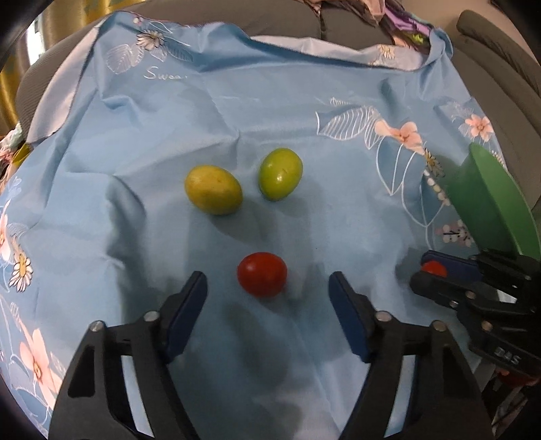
How wide does the hand have to open to take the red tomato @ (262, 274), in meters? Just the number.
=> 0.030
For the log: distance between the cloth @ (102, 233) and the red tomato @ (262, 274), in meters? Just the number.
=> 0.109
Depth reading at the cloth @ (102, 233), in meters? Just the number.
=> 0.103
